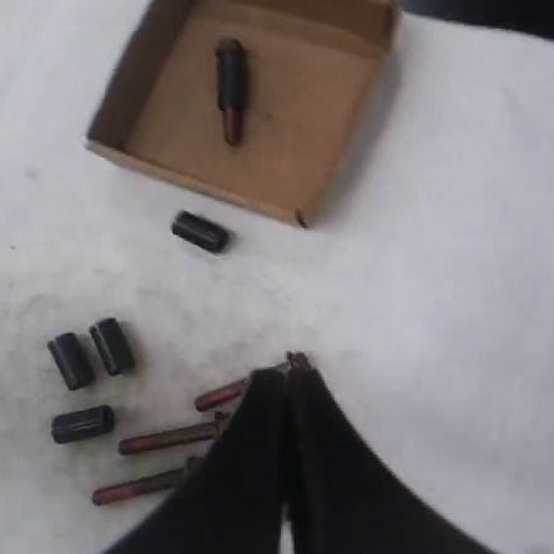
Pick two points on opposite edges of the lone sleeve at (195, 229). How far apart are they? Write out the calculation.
Physical span ≈ 3.8 cm
Opposite edges: (175, 219), (227, 245)
Span in the image = sqrt((227 - 175)^2 + (245 - 219)^2) = 58 px
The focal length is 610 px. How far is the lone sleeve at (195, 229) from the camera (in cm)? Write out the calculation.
Depth = focal length * physical span / span in the image = 610 * 3.8 / 58 = 40.0 cm
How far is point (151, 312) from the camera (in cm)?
41.0
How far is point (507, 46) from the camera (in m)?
0.41
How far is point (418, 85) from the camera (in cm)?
41.4
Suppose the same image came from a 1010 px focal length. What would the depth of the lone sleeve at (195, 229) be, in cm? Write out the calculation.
Depth = focal length * physical span / span in the image = 1010 * 3.8 / 58 = 66.2 cm
